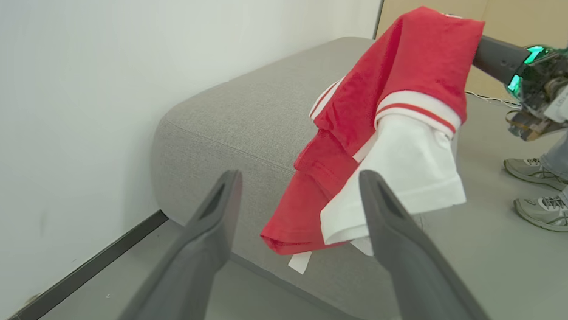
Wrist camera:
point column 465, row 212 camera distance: 88 centimetres
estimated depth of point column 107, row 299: 61 centimetres
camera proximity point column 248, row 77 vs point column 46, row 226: point column 46, row 226
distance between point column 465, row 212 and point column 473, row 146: 46 centimetres
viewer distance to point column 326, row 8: 110 centimetres
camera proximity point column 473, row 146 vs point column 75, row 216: point column 75, row 216
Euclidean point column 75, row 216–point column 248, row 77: 44 centimetres
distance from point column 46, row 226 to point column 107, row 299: 19 centimetres
